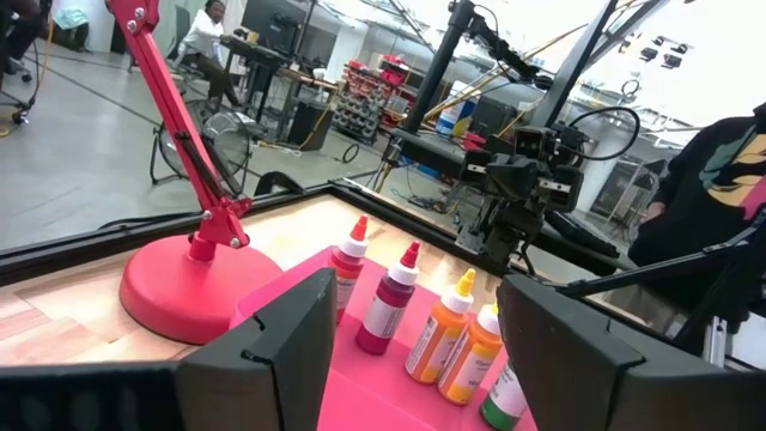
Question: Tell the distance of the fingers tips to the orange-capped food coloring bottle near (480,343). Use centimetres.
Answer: 27.1 cm.

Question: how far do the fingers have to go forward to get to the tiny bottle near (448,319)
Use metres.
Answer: 0.213 m.

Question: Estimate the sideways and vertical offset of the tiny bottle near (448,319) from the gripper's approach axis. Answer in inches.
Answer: 1.9 in to the right, then 6.1 in down.

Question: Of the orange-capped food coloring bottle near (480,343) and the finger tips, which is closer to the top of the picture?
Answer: The finger tips.

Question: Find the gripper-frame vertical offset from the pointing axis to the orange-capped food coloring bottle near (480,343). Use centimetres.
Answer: 17.1 cm down.

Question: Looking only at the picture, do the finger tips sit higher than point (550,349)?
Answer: Yes.

